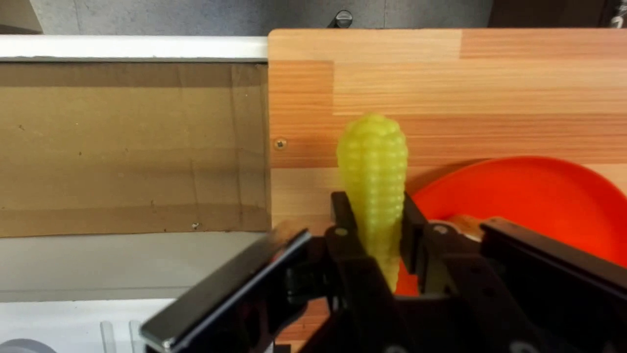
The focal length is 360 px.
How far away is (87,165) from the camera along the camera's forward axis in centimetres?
30.7

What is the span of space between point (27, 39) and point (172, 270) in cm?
16.7

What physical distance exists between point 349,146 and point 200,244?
19.6cm

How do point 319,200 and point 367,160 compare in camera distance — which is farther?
point 319,200

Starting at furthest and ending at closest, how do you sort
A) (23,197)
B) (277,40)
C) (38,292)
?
(23,197)
(38,292)
(277,40)

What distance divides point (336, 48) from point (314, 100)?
30 mm

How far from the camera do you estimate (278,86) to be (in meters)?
0.202

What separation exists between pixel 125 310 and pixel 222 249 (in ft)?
0.279

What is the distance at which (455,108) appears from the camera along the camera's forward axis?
0.209 meters

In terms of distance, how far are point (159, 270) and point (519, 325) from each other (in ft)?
0.783

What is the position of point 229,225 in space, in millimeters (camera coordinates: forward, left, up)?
(328, 77, -44)

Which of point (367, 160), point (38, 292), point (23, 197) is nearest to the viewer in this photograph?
point (367, 160)

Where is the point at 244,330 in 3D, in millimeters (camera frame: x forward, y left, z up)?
(87, 17, -37)

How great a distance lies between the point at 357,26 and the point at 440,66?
59.6 cm

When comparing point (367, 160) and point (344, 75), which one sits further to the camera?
point (344, 75)

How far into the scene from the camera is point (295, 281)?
0.118 m

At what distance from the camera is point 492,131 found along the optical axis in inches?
8.43

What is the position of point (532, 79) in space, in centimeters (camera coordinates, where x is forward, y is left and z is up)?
(20.7, -12.6, 5.6)

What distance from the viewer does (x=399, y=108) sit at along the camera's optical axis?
20.7cm

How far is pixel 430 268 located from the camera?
0.394 ft

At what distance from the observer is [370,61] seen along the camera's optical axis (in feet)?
0.651

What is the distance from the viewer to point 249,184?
31.8 centimetres

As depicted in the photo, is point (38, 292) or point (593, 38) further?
point (38, 292)
